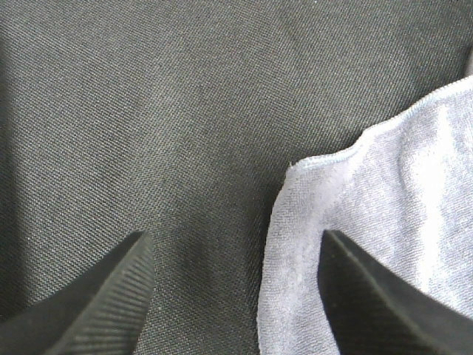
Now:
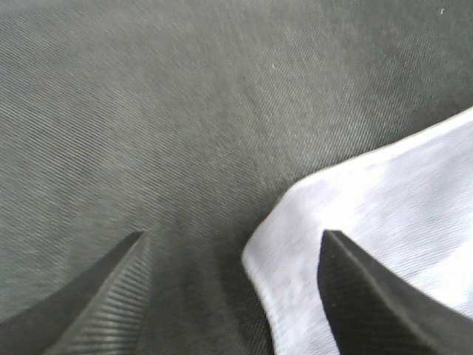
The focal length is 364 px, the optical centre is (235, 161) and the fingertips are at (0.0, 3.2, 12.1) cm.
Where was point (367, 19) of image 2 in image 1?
out of view
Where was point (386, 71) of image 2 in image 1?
[433, 6]
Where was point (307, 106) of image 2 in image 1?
[348, 43]
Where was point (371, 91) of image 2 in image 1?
[415, 28]
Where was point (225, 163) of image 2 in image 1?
[266, 99]
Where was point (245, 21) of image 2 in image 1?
out of view
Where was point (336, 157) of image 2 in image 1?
[375, 96]
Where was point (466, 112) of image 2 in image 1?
out of view
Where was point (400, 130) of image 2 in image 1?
[442, 69]
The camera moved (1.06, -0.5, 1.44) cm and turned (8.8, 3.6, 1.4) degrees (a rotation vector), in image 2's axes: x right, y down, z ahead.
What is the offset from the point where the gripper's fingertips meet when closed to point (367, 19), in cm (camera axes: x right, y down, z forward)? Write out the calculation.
In image 1: out of view, so can't triangulate
Estimated depth ~ 28.9 cm
Right of the camera ~ 10.4 cm
Down from the camera ~ -11.1 cm
From the fingertips = (right, down, depth) - fingertips = (10.4, -11.1, 28.9) - (0.0, 3.2, 12.1) = (10.4, -14.3, 16.8) cm
If I closed now, would that point be between the fingertips? no
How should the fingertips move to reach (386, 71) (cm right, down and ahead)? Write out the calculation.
In image 1: (433, 6)
Lens distortion: small
Without the rotation = (433, 6) rotated by (-8.8, -3.6, -1.4) degrees = (392, 68)
Disparity in x = 392 - 386 = 6 px, too small to triangulate
Estimated depth ~ 26.9 cm
Right of the camera = (x - centre x) * depth / focal length = (386 - 235) * 26.9 / 364 = 11.2 cm
Down from the camera = (y - centre y) * depth / focal length = (71 - 161) * 26.9 / 364 = -6.7 cm
From the fingertips = (right, down, depth) - fingertips = (11.2, -6.7, 26.9) - (0.0, 3.2, 12.1) = (11.2, -9.9, 14.8) cm
If I closed now, would that point be between the fingertips? no
